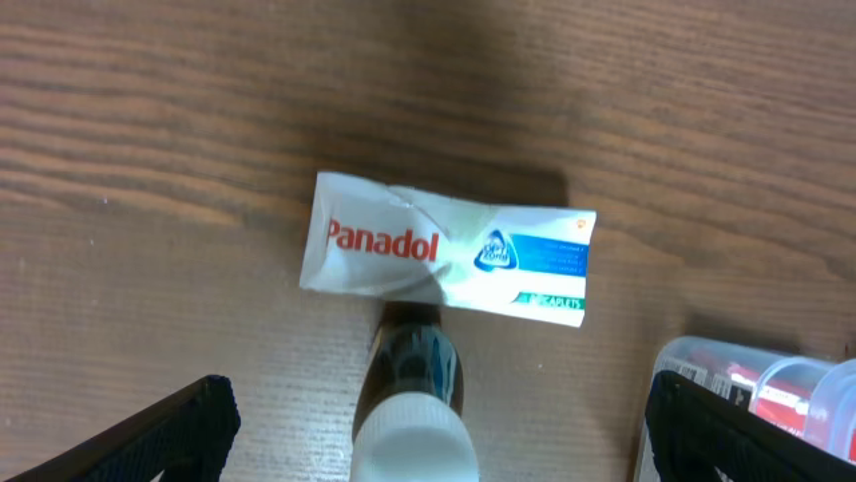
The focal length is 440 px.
The white cap @ (411, 443) sits 12 millimeters from the gripper's fingertips.
